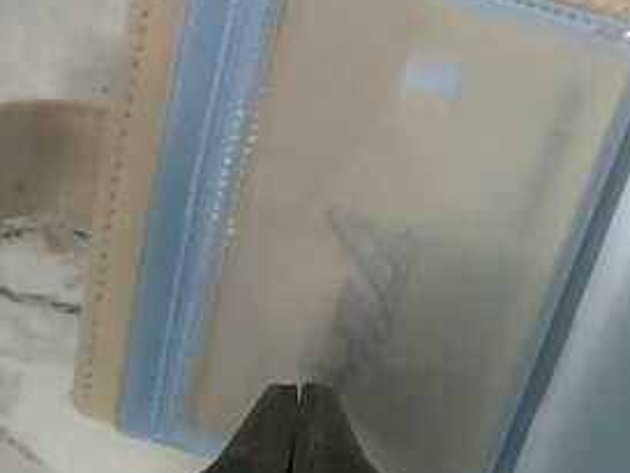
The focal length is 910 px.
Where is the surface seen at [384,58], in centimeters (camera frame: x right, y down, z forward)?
(1.1, -2.8, 14.5)

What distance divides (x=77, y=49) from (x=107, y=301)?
1.82 inches

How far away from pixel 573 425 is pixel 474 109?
0.059 meters

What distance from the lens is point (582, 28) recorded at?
13.9 centimetres

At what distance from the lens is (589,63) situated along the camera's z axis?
0.459 ft

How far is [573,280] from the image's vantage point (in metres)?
0.151

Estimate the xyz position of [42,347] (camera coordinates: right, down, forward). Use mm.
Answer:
(-55, 22, 183)

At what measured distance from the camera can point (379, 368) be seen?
0.527ft

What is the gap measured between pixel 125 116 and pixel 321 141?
36mm

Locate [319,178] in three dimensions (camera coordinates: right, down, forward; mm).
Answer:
(1, -9, 153)

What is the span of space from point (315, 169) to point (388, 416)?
47mm

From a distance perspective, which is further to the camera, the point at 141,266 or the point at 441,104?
the point at 141,266

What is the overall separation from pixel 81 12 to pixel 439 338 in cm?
8.4

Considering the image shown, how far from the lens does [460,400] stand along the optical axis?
0.160m

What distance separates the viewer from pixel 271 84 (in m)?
0.150

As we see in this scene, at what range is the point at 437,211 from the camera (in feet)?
0.493

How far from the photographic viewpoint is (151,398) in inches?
6.85

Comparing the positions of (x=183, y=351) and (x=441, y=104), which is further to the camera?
(x=183, y=351)

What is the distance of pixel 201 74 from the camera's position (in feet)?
0.503

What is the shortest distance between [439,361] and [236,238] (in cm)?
4.2

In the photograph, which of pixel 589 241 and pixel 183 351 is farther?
pixel 183 351
